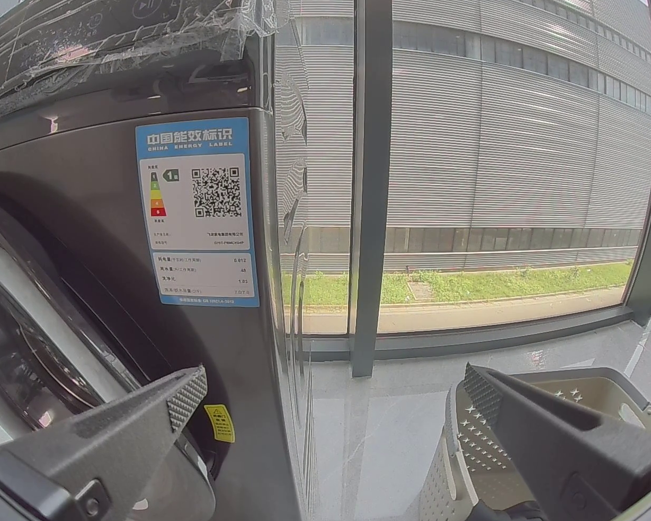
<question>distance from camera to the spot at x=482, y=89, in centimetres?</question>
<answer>66.6 cm</answer>
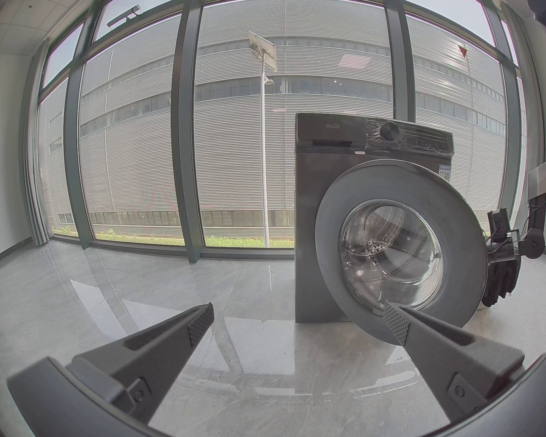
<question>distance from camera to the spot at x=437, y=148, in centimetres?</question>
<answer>43.8 cm</answer>
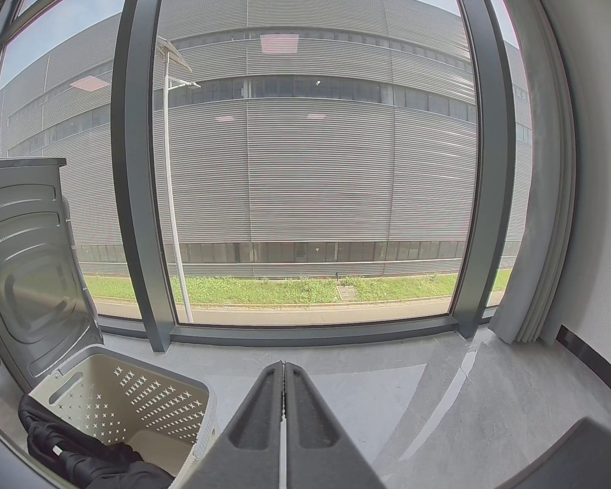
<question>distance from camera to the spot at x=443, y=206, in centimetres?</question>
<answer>90.5 cm</answer>
